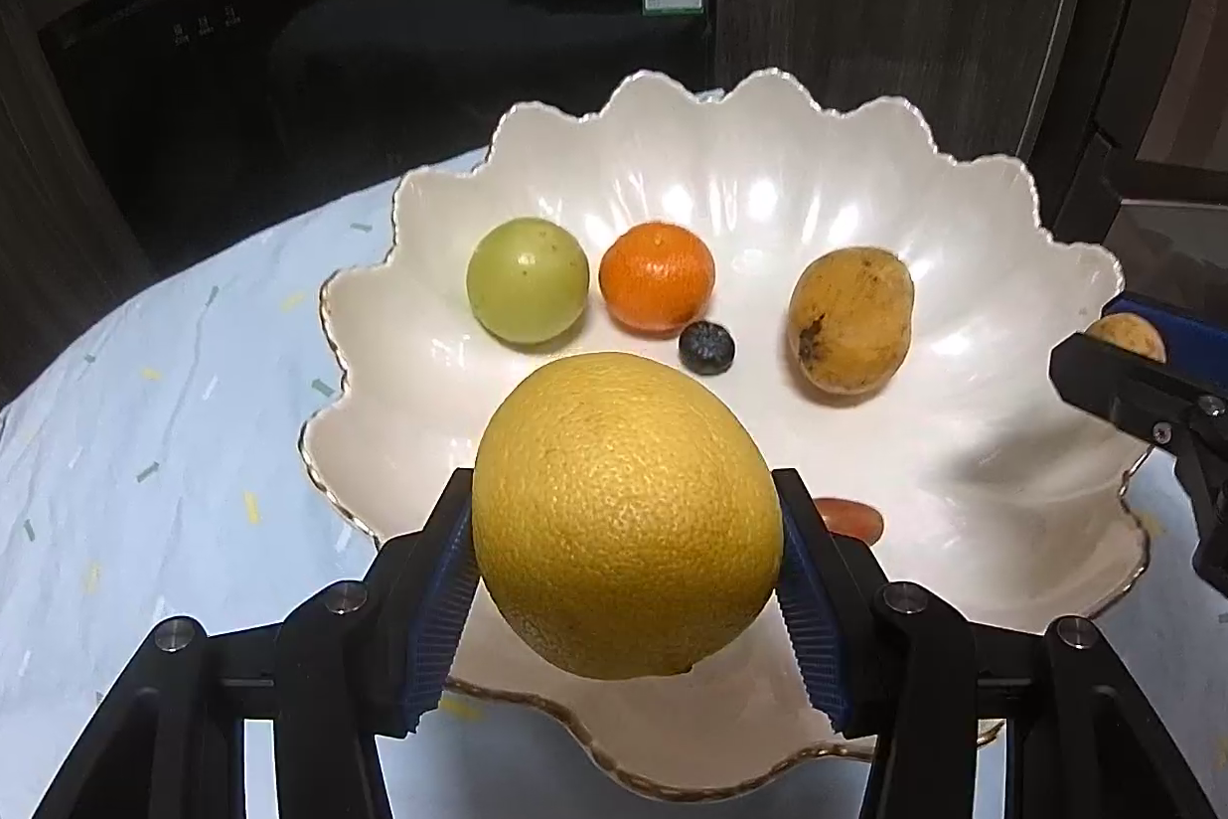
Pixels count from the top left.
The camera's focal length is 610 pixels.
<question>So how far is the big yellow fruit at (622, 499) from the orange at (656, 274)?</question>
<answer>approximately 15.6 cm</answer>
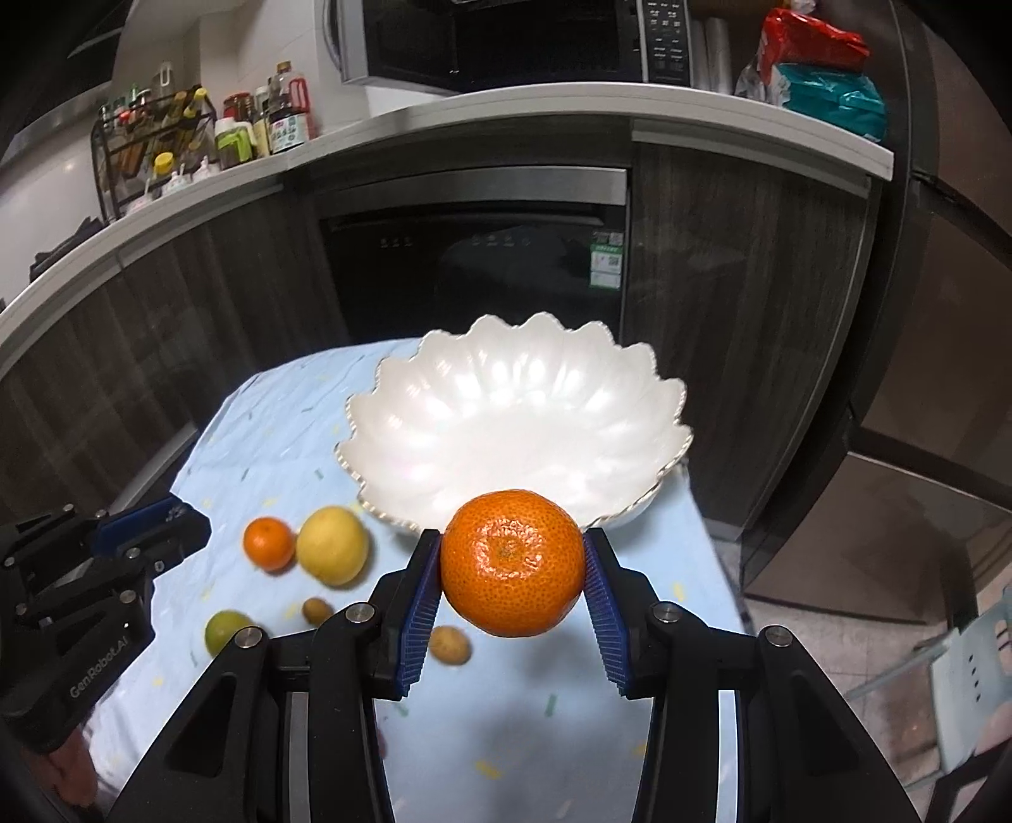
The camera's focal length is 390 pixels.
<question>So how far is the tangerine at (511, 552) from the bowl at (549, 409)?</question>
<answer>approximately 29.9 cm</answer>
